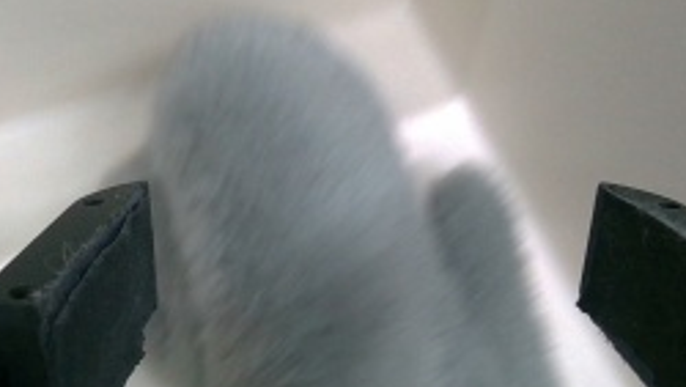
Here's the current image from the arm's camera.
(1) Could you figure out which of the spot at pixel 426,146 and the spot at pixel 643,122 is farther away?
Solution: spot at pixel 426,146
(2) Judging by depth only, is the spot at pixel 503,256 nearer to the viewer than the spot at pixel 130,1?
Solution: No.
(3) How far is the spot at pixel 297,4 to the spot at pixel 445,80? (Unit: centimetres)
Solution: 6.6
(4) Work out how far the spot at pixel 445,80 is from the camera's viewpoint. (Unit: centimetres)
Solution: 24.1
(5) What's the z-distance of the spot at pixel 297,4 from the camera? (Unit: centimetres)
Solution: 22.2
